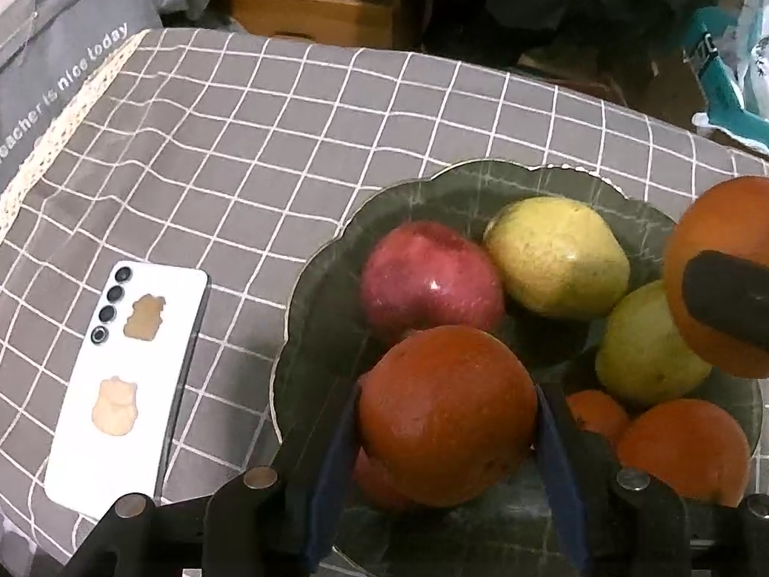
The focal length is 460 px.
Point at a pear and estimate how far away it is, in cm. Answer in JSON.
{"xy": [559, 259], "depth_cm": 21.3}
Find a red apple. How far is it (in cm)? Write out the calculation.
Position in the image: (424, 277)
Edges: (361, 286), (497, 271)
Size in the image = √((497 - 361)² + (286 - 271)²) = 137 px
Real size ≈ 6.4 cm
Distance = focal length × real size / size in the image = 460 × 6.4 / 137 = 21.5 cm
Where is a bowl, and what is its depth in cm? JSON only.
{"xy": [481, 564], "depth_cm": 18.6}
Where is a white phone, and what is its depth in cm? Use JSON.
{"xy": [119, 407], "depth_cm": 19.1}
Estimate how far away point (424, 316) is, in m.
0.20
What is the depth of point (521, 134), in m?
0.32
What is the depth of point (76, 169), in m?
0.27
